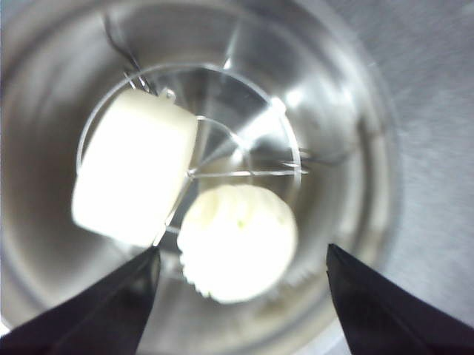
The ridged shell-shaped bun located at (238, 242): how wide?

about 2.1 in

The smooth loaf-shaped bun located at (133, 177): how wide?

about 1.6 in

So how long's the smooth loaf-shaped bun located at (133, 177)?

about 2.5 in

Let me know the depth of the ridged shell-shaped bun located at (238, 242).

about 5.4 in

